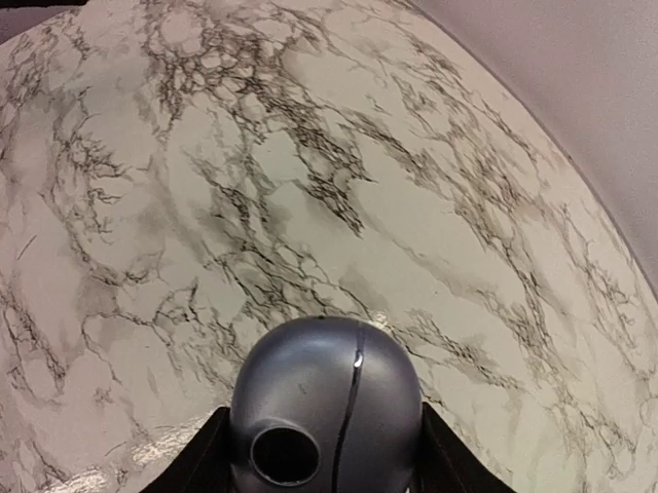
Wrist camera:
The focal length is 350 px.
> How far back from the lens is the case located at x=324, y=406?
approx. 7.0 centimeters
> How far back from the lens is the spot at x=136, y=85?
approx. 32.0 centimeters
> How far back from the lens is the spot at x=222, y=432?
approx. 7.8 centimeters
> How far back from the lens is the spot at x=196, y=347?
approx. 23.4 centimeters
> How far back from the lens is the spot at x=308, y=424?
approx. 6.9 centimeters
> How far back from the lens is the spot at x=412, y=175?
approx. 32.0 centimeters
